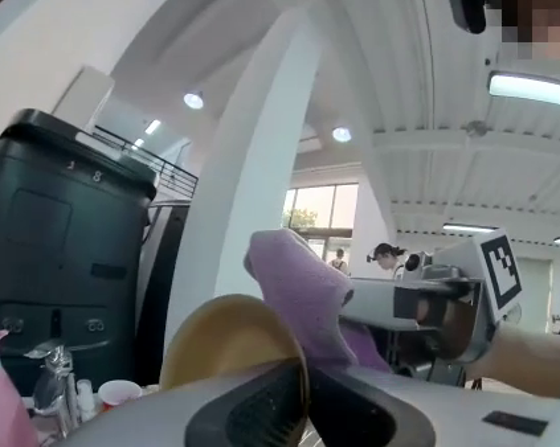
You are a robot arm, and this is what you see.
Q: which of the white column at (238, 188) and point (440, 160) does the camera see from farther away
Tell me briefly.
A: Point (440, 160) lies farther out.
